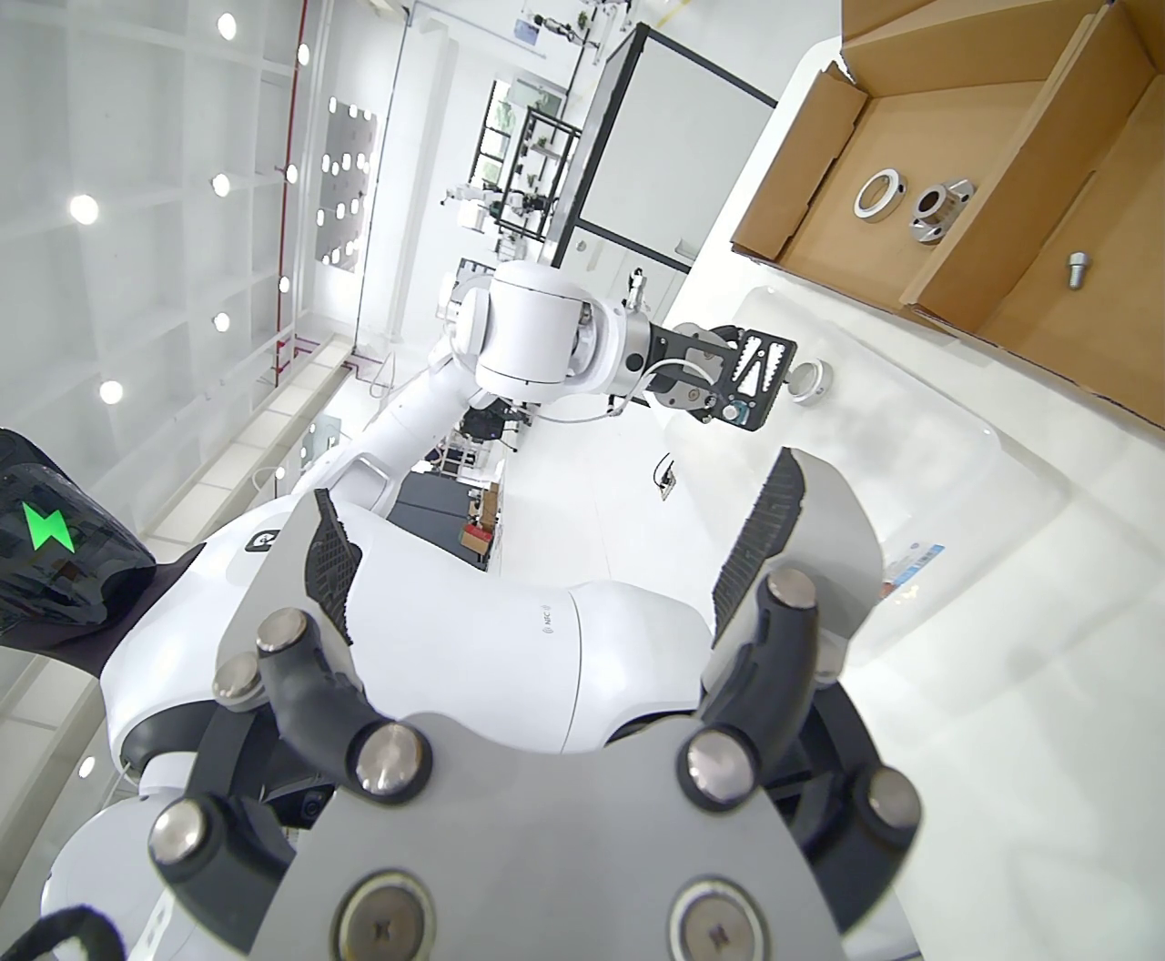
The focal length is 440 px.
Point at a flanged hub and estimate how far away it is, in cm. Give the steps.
Pixel: (942, 210)
Opposite edges: (916, 239), (956, 180)
Span in pixels = sqrt((956 - 916)^2 + (239 - 180)^2) = 71 px
Real span: about 5.4 cm
Distance from the camera = focal length * real span / span in pixels = 440 * 5.4 / 71 = 33.5 cm
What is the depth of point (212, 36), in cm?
416.3
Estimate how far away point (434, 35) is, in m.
5.255
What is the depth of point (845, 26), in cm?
43.3
